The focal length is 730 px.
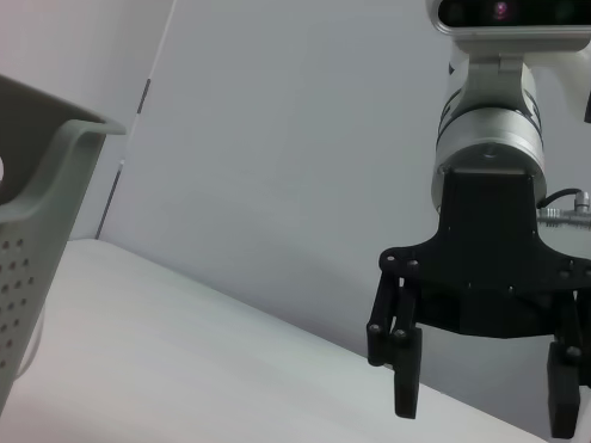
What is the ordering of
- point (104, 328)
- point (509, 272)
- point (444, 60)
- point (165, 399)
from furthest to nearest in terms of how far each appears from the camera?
point (444, 60) > point (104, 328) > point (165, 399) > point (509, 272)

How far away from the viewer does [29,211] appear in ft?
0.896

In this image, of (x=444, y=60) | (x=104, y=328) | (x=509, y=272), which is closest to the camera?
(x=509, y=272)

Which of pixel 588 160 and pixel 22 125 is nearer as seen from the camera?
pixel 22 125

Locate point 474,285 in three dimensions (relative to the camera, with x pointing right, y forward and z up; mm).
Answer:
(85, 347, -31)

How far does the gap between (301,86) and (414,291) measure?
522 mm

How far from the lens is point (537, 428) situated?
0.861 metres

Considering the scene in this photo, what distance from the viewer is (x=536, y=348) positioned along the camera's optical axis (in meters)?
0.851

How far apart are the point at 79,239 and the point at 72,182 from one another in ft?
1.924

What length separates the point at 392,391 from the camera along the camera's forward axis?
2.474 ft

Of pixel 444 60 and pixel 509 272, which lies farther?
pixel 444 60

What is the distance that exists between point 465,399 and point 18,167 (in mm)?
650

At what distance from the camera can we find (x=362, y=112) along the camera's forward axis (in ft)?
2.751

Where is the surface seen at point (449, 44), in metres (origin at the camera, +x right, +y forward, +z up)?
(0.171, 0.819, 0.197)

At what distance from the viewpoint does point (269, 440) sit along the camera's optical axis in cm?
53.8

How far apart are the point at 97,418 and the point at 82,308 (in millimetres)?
200

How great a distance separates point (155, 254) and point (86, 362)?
0.348 meters

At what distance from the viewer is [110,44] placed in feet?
2.539

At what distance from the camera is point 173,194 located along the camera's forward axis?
2.886 feet

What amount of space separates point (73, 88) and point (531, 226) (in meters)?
0.534

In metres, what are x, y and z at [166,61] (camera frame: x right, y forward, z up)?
(-0.152, 0.861, 0.189)

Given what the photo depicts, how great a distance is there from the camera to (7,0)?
60.9 cm
